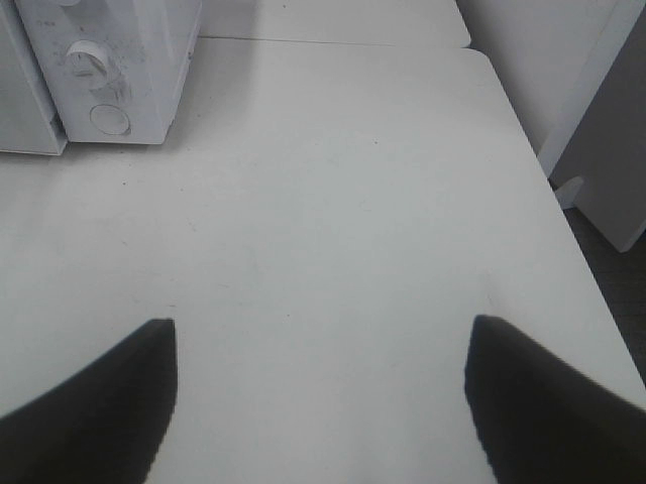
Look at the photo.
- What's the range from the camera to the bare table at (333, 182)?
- 51.2 centimeters
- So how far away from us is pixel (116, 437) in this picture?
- 8.7 centimeters
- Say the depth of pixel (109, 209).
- 47.0 centimeters
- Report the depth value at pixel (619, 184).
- 123.0 centimeters
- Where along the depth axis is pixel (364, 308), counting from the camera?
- 40.9 centimeters
